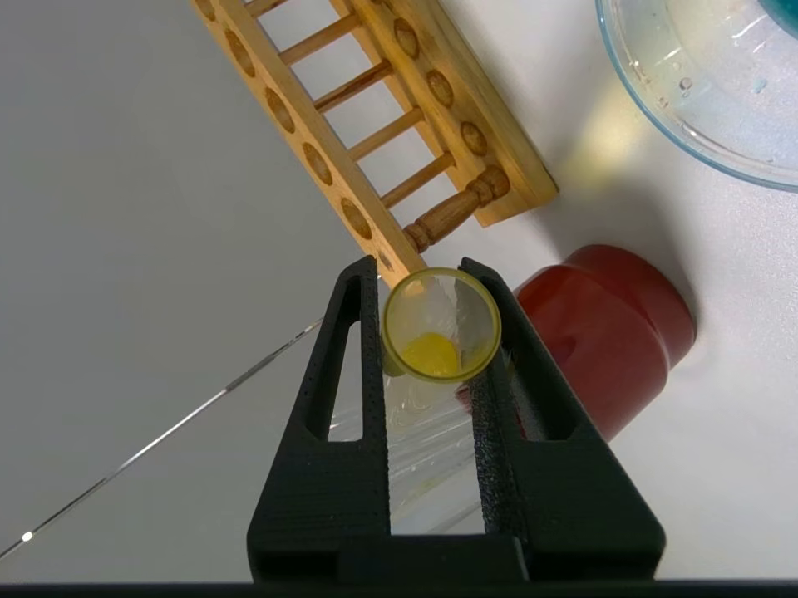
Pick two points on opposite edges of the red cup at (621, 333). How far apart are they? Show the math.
Real size ≈ 7.2 cm
Opposite edges: (572, 255), (658, 393)
Apparent size = sqrt((658 - 572)^2 + (393 - 255)^2) = 163 px
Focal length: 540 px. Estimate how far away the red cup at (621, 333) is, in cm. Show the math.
Distance from the camera = focal length * real size / apparent size = 540 * 7.2 / 163 = 23.9 cm
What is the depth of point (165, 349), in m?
0.41
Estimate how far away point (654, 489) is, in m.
0.37
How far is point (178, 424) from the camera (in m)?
0.41
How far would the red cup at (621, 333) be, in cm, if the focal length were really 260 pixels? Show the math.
Distance from the camera = focal length * real size / apparent size = 260 * 7.2 / 163 = 11.5 cm
